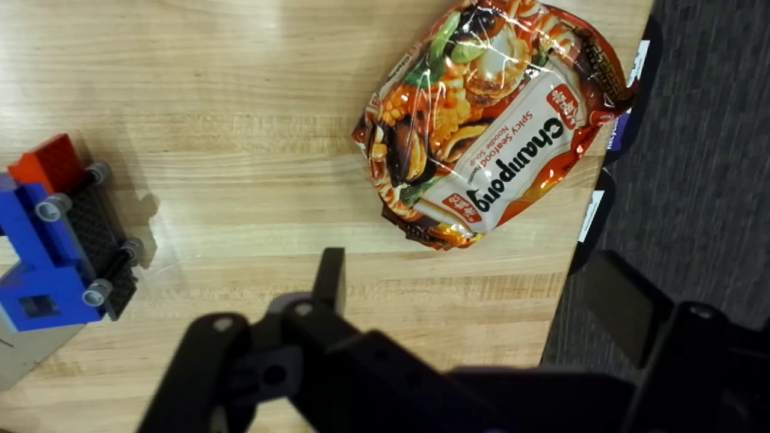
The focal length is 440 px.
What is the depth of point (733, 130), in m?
1.570
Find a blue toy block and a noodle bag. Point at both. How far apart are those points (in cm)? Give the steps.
Blue toy block: at (48, 259), depth ≈ 24.0 cm
Noodle bag: at (486, 121), depth ≈ 25.7 cm
Offset across the image ≈ 25.5 cm
Depth offset = 25.7 - 24.0 = 1.7 cm
Distance = √(offset across the image² + depth offset²) = √(25.5² + 1.7²) = 25.6 cm
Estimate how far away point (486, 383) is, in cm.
9.0
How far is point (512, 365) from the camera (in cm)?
42.3
